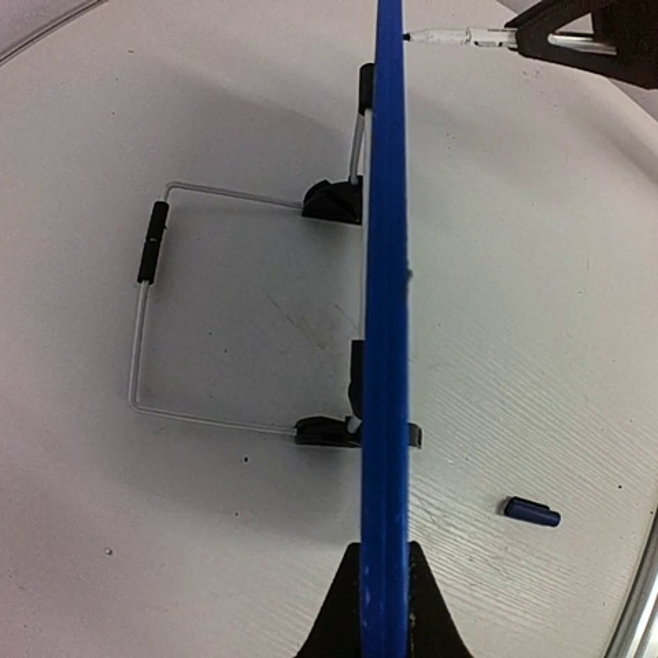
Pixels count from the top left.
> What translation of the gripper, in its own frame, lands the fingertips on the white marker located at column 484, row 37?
right 4.5 cm, then up 12.7 cm, then forward 17.2 cm
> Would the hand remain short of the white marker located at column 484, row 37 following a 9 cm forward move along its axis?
yep
